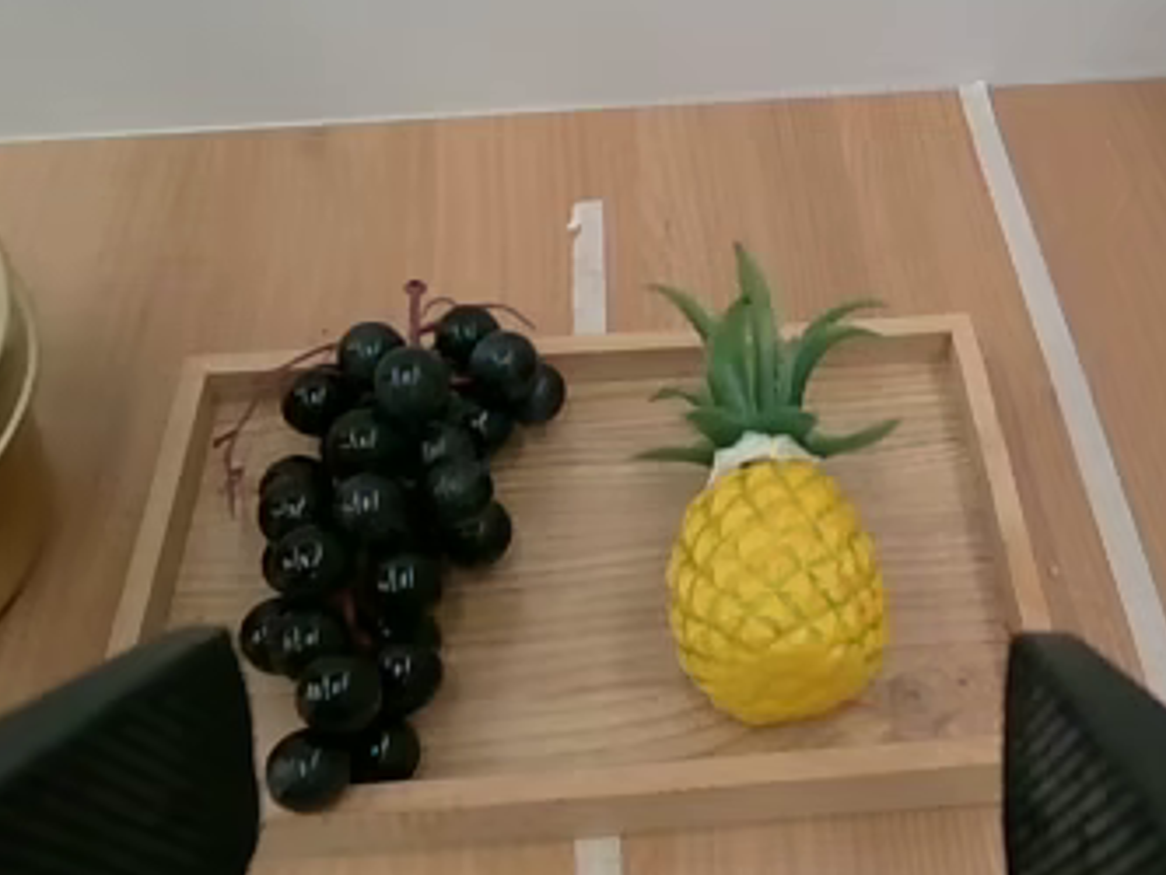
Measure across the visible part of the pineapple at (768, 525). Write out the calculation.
True size ≈ 11.5 cm
Opposite edges: (762, 723), (776, 317)
Apparent size = √((776 - 762)² + (723 - 317)²) = 406 px
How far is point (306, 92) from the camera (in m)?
0.549
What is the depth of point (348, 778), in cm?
33.5
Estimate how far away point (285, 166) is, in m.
0.542
